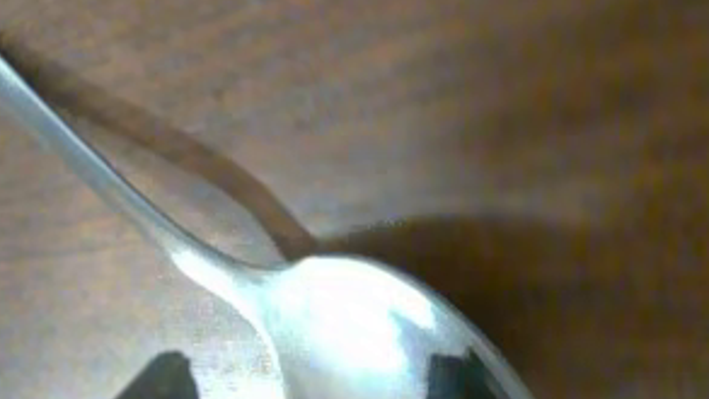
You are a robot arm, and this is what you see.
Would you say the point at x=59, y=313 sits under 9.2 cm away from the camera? no
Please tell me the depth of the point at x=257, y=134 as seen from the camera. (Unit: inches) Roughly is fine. Depth: 4 in.
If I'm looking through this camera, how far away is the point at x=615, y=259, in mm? Close to 89 mm.
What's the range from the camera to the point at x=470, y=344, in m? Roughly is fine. The camera is 0.10 m from the point at x=470, y=344.
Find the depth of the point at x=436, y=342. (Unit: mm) Looks like 103 mm.
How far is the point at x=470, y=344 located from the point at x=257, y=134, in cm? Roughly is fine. roughly 4 cm
